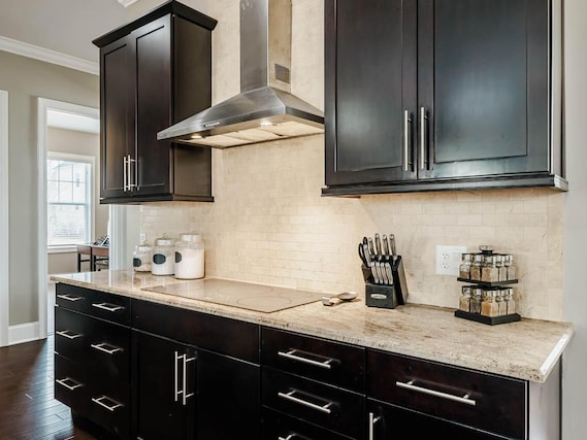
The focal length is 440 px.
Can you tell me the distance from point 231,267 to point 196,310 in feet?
2.58

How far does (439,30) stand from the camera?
1.59 meters

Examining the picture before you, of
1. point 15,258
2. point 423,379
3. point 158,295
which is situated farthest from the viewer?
point 15,258

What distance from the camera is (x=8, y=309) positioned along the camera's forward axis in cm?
430

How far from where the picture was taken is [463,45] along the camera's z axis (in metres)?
1.53

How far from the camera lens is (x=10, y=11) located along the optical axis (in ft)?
11.9

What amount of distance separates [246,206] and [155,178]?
1.98 ft

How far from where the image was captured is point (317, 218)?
90.4 inches

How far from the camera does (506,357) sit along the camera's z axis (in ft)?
3.96

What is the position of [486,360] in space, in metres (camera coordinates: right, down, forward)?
(0.52, 0.38, 1.19)

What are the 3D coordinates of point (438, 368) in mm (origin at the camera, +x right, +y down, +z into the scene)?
(421, 430, 1270)

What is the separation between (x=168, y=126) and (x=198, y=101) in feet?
0.93

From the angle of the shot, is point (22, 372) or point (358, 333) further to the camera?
point (22, 372)

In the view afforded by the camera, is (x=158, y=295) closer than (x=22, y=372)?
Yes

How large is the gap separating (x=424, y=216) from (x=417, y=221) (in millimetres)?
38

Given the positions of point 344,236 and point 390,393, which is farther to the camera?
point 344,236

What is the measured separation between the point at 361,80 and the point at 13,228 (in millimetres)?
4049

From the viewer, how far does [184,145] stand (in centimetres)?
266

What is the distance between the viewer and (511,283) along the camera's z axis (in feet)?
5.26

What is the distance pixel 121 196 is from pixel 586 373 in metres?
2.72

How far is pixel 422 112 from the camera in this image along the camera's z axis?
1625 mm

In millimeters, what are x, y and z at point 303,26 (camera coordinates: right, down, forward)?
(55, -1043, 2343)

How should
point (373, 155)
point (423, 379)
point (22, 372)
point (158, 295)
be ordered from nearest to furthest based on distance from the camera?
1. point (423, 379)
2. point (373, 155)
3. point (158, 295)
4. point (22, 372)
